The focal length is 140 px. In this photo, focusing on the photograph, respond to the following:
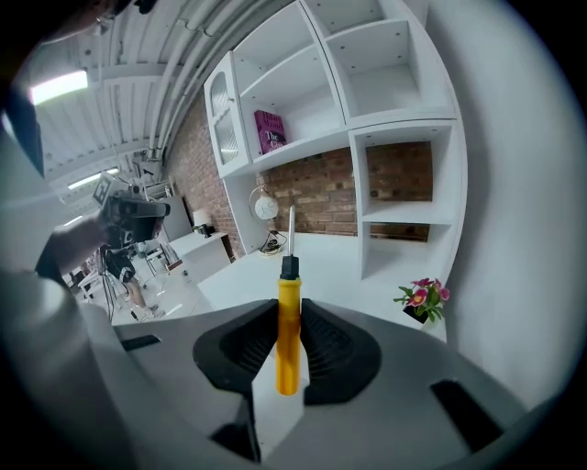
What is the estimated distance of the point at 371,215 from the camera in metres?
0.39

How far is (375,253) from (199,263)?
1.73 m

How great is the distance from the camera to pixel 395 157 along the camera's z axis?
1.600 feet

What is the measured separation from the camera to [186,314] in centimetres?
132.4

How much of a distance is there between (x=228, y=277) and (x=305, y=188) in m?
0.68

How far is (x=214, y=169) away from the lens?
4.321 feet

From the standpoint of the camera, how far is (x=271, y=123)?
0.58 m

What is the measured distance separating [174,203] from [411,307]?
3289 mm

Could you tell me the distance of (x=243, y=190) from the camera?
0.84m

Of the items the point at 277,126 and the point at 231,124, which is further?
the point at 277,126

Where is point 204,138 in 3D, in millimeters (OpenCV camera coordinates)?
(-1013, -1096, 1206)

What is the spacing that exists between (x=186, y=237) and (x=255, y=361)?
8.862ft

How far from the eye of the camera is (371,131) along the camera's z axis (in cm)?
28.2

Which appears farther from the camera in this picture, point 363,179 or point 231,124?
point 231,124

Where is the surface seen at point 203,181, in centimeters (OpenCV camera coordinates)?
(-120.5, -71.0, 155.6)

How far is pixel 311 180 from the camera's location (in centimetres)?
77.7

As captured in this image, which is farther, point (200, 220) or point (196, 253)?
point (200, 220)

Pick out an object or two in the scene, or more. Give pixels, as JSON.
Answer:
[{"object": "shelves", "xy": [368, 82]}]
